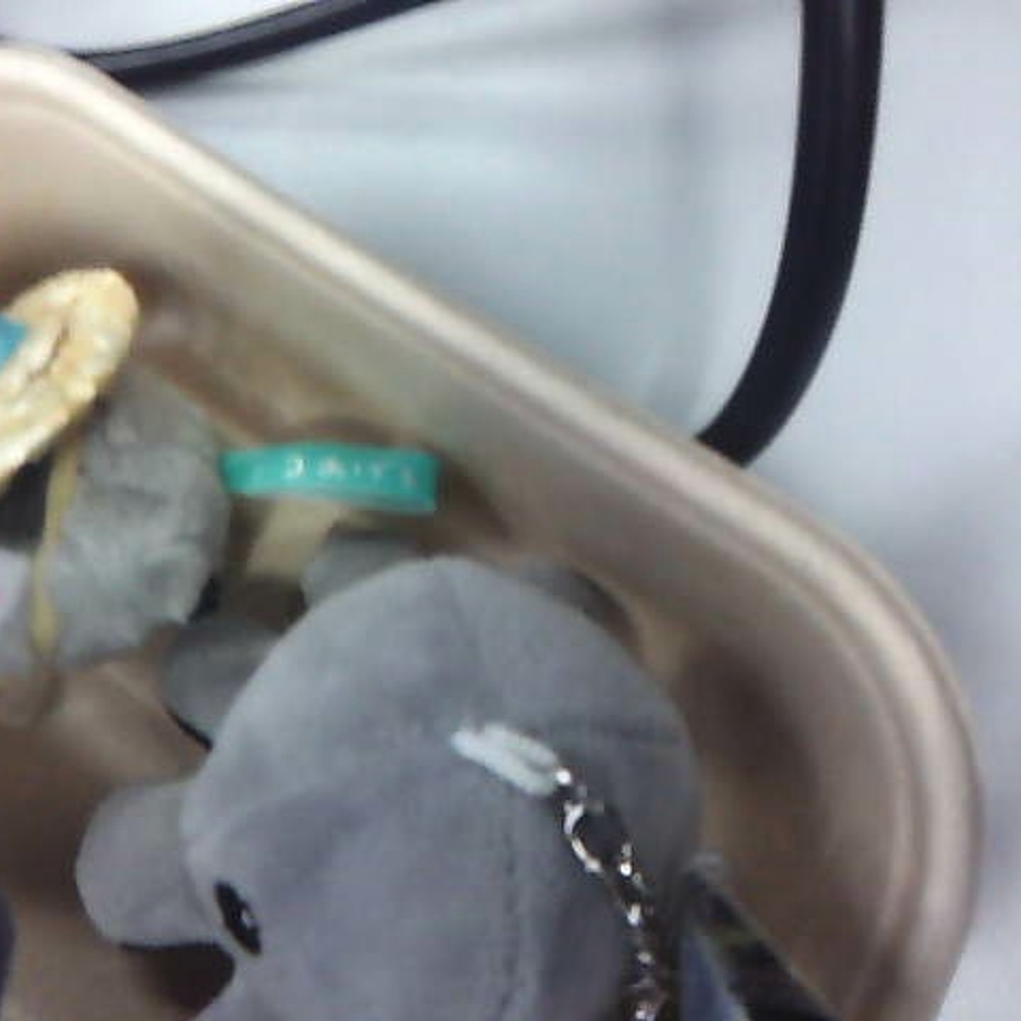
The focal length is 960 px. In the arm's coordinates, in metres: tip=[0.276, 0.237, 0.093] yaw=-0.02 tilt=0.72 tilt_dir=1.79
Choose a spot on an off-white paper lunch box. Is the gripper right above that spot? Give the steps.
Off-white paper lunch box: at (843, 641)
Going straight down, the gripper lands at: (338, 884)
Gap right in the image ≈ 0.052 m
Gap up in the image ≈ 0.025 m
Image right, in the arm's axes = (cos(yaw), sin(yaw)) = (cos(-0.02), sin(-0.02)) = (1.000, -0.020)
Image up, in the arm's axes = (-sin(yaw), cos(yaw)) = (0.020, 1.000)
Move = gap right × image right + gap up × image up = 0.052 × (1.000, -0.020) + 0.025 × (0.020, 1.000) = (0.052, 0.024) m
New position = tip + move = (0.276, 0.237) + (0.052, 0.024) = (0.328, 0.261) m
Length of the move = √(0.052² + 0.024²) = 0.057 m
Lined up (within 0.02 m)? 0.057 ≥ 0.02, so no
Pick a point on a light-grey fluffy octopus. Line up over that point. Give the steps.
Light-grey fluffy octopus: at (417, 809)
Going straight down, the gripper lands at: (338, 884)
Gap right in the image ≈ 0.008 m
Gap up in the image ≈ 0.008 m
Image right, in the arm's axes = (cos(yaw), sin(yaw)) = (cos(-0.02), sin(-0.02)) = (1.000, -0.020)
Image up, in the arm's axes = (-sin(yaw), cos(yaw)) = (0.020, 1.000)
Move = gap right × image right + gap up × image up = 0.008 × (1.000, -0.020) + 0.008 × (0.020, 1.000) = (0.008, 0.008) m
New position = tip + move = (0.276, 0.237) + (0.008, 0.008) = (0.284, 0.245) m
Length of the move = √(0.008² + 0.008²) = 0.011 m
Lined up to begin with (within 0.02 m)? 0.011 < 0.02, so yes
